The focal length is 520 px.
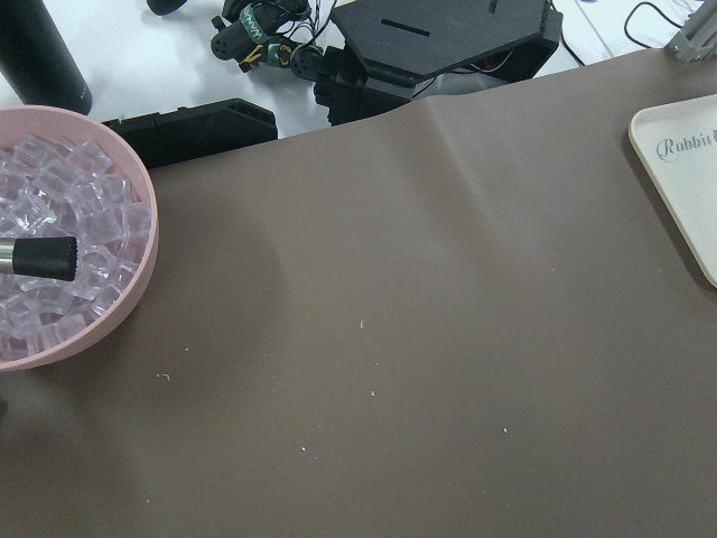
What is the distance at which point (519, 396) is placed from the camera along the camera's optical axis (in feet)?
1.456

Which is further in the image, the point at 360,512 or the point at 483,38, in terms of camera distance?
the point at 483,38

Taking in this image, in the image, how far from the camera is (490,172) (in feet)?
1.715

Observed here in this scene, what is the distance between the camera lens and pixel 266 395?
421 millimetres

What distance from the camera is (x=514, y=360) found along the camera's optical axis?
0.455 metres

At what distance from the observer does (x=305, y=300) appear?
0.453m

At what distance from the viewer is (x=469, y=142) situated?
0.533 meters

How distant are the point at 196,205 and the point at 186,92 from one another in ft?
0.797

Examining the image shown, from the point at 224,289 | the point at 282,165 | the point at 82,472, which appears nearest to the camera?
the point at 82,472

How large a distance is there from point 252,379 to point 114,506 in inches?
5.20

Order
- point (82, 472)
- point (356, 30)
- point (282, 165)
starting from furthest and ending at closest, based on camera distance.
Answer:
point (356, 30)
point (282, 165)
point (82, 472)

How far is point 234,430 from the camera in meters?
0.408

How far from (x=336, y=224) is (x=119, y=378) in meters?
0.224

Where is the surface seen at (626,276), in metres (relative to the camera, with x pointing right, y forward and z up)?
(0.256, 0.497, -0.004)

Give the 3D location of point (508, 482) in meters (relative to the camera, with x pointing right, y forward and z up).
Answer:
(0.119, 0.417, -0.169)

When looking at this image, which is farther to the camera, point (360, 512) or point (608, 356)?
point (608, 356)

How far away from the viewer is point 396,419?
0.425m

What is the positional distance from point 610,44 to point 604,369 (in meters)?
0.533

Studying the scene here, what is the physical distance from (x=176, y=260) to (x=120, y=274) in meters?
0.064

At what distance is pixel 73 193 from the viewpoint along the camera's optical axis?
0.400 m

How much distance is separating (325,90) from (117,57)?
0.278 meters

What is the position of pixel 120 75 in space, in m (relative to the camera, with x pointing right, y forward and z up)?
(-0.295, 0.642, 0.242)

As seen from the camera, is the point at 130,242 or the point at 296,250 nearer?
the point at 130,242
